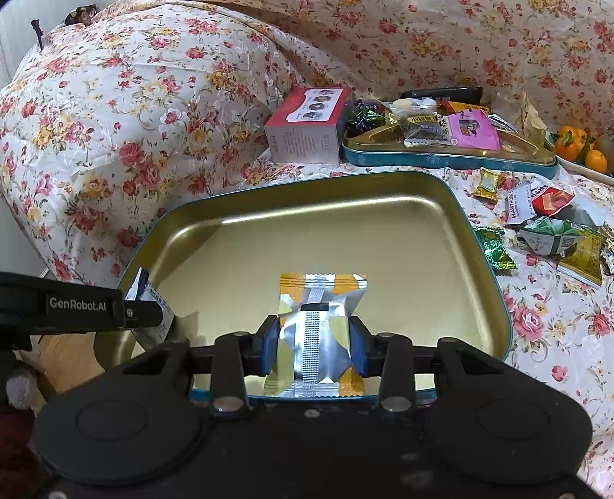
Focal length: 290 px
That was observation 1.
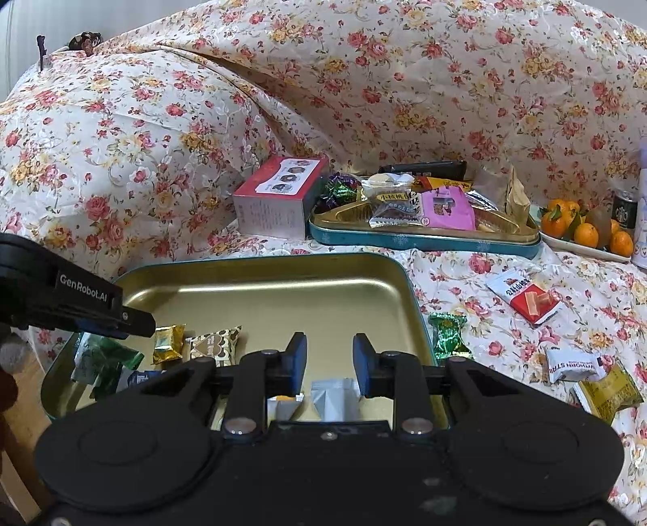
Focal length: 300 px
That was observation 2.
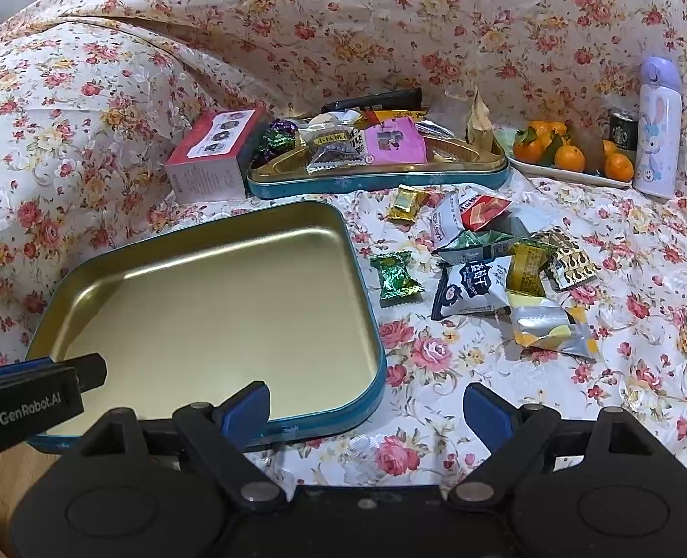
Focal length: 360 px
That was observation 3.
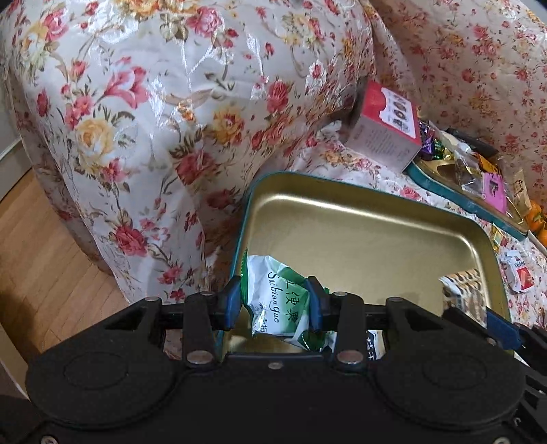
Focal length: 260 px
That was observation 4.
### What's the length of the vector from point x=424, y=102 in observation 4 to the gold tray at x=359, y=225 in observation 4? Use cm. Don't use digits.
thirty-five centimetres

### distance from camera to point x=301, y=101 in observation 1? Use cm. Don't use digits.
thirty-eight centimetres

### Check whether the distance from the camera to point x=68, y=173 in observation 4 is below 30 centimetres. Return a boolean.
true

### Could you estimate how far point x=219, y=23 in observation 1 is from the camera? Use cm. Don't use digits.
thirty-two centimetres

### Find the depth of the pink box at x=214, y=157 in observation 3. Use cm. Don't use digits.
thirty-nine centimetres

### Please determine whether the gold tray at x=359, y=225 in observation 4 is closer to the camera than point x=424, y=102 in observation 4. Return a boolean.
true

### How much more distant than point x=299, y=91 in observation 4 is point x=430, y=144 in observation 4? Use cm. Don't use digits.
fourteen centimetres

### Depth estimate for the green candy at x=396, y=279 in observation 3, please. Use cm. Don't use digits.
twenty-eight centimetres

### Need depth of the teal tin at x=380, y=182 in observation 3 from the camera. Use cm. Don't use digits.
thirty-eight centimetres

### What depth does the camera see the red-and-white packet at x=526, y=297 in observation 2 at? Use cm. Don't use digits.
twenty-five centimetres

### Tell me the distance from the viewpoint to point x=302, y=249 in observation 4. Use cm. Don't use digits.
twenty-four centimetres

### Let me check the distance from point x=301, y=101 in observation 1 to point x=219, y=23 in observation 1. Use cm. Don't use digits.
nineteen centimetres

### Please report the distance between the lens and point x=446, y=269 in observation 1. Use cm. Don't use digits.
twenty-two centimetres

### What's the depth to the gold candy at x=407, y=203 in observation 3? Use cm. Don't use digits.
thirty-five centimetres

